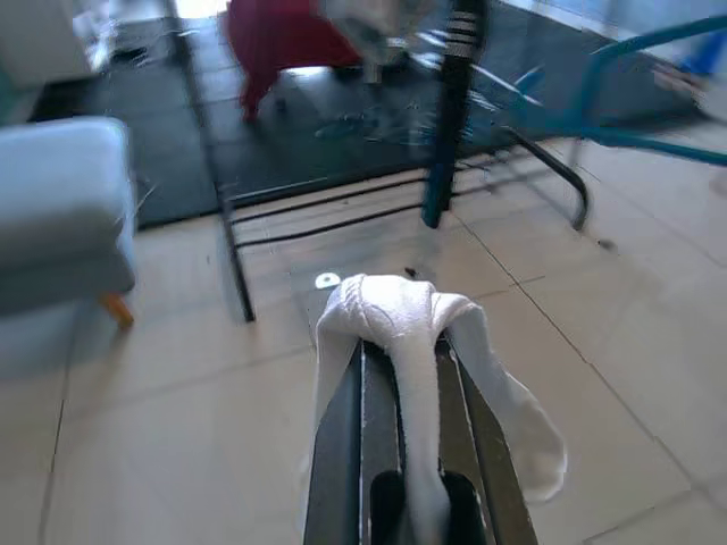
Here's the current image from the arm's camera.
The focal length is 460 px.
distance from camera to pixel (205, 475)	82.2 centimeters
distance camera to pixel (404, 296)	8.7 centimeters
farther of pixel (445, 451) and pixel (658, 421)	pixel (658, 421)
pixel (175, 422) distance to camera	88.3 centimeters
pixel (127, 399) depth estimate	91.3 centimeters
